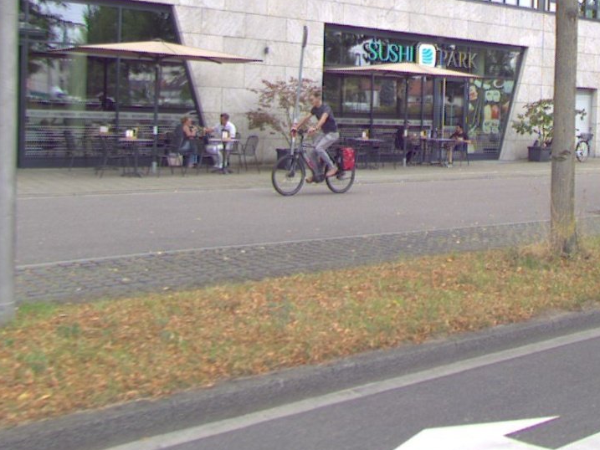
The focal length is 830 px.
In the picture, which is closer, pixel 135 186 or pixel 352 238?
pixel 352 238

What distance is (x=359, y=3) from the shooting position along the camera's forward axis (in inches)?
884

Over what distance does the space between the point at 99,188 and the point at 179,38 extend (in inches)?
235

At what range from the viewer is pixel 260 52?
2097 centimetres

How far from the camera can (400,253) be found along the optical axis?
882cm

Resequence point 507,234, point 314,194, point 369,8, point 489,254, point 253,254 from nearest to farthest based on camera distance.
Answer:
point 489,254 < point 253,254 < point 507,234 < point 314,194 < point 369,8

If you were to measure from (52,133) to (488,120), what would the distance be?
563 inches

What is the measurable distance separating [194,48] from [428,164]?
7.73 metres

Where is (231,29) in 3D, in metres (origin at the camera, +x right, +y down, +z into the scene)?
(-1.68, -4.63, 20.43)

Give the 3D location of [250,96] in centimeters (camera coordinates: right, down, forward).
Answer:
(-121, -311, 2096)

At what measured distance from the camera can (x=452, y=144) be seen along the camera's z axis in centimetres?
2299

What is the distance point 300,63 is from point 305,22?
107 centimetres

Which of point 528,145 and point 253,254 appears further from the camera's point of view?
point 528,145

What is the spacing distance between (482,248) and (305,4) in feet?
45.3

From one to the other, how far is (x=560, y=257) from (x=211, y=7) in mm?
14036

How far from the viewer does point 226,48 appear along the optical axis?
20417 mm

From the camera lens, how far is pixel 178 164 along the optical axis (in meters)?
20.1

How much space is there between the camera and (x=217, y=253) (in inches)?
371

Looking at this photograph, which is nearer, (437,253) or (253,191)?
(437,253)

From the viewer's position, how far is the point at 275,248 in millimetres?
9800

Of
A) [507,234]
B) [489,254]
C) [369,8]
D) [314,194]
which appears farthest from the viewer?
[369,8]

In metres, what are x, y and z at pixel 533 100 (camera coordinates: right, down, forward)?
(7.78, -3.94, 26.75)

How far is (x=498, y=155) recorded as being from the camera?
26.4 m
